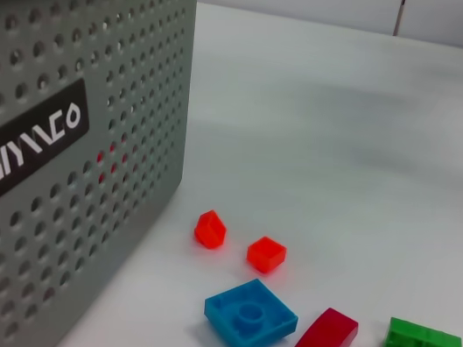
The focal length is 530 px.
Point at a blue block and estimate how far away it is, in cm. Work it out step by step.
Location: (249, 316)
Edges: (219, 333), (278, 299)
Apparent span = √((278 - 219)² + (333 - 299)²) = 68 px
Physical span ≈ 3.4 cm
Depth = focal length · physical span / apparent span = 530 · 3.4 / 68 = 26.5 cm
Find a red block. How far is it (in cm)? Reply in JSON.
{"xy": [326, 340], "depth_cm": 23.4}
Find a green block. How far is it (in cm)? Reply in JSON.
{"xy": [411, 343], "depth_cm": 24.1}
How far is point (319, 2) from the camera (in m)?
0.794
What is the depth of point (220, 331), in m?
0.244
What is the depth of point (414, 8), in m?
0.757
